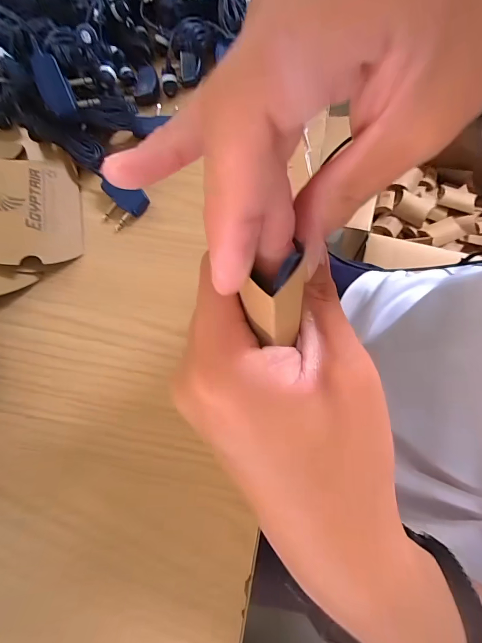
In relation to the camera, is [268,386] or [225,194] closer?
[225,194]

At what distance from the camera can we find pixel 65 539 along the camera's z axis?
0.162m

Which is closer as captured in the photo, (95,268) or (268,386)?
(268,386)

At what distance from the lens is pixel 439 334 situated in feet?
0.979

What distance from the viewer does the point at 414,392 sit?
286 mm

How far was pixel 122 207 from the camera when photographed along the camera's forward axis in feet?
0.732

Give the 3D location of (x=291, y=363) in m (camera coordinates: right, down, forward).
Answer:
(0.017, 0.014, 0.112)

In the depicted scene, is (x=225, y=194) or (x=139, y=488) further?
(x=139, y=488)

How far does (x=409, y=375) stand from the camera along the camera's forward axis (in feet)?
0.957

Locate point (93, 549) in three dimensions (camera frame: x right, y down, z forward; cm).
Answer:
(-7.1, 11.0, 16.1)

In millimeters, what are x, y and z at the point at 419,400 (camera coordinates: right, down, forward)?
(152, 68, 283)

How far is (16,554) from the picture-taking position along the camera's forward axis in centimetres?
15.9

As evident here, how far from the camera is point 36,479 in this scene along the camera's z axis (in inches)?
6.72

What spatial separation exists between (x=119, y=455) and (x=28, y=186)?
183mm

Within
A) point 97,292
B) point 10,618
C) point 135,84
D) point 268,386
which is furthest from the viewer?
point 135,84

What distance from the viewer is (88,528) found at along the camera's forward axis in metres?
0.165

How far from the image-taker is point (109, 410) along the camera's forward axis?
183 millimetres

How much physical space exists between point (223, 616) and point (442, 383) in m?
0.233

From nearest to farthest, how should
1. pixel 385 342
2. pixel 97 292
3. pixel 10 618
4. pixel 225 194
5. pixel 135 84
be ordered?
pixel 225 194 < pixel 10 618 < pixel 97 292 < pixel 135 84 < pixel 385 342

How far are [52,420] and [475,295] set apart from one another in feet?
1.146

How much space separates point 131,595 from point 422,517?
0.244 metres

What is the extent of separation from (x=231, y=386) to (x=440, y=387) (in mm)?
245
